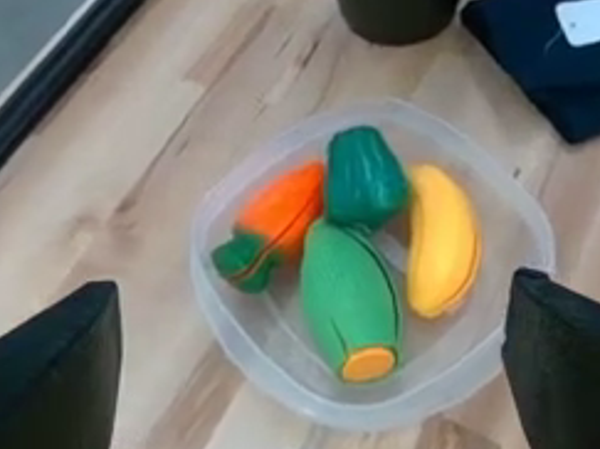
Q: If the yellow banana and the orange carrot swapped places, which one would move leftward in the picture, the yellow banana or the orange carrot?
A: The yellow banana.
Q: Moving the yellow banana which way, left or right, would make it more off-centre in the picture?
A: Right.
